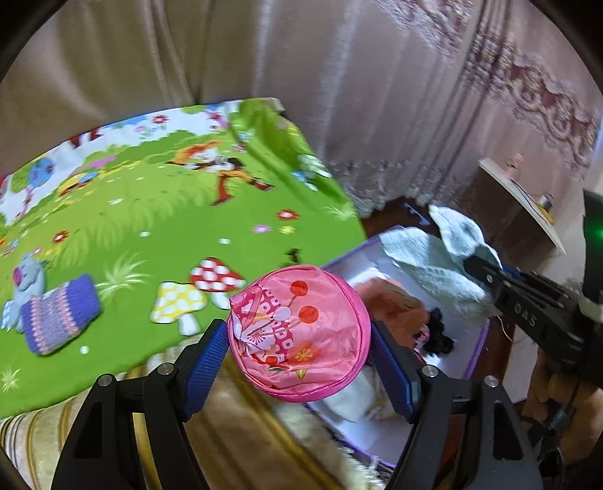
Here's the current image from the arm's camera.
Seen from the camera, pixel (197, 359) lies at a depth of 8 cm.
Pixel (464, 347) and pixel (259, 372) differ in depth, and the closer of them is pixel (259, 372).
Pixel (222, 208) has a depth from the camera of 33 cm.
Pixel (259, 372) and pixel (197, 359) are 3 cm apart.
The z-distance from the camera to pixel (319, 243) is 32 cm.
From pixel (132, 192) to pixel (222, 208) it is 18 cm.
